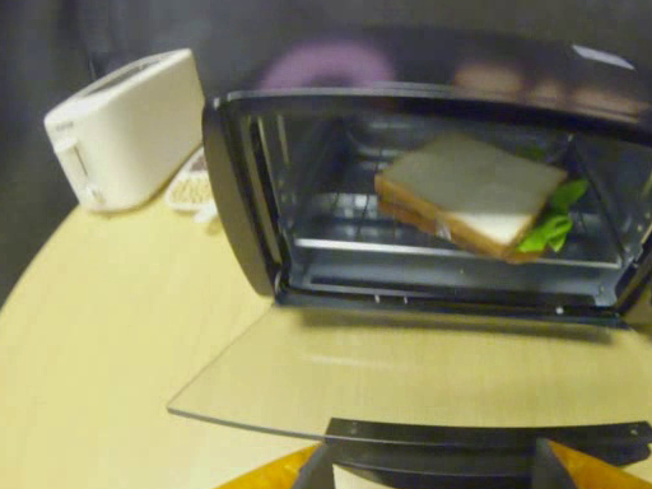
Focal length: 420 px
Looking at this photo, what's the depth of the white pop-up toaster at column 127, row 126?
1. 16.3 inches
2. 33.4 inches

1

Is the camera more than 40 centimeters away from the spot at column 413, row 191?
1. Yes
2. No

2

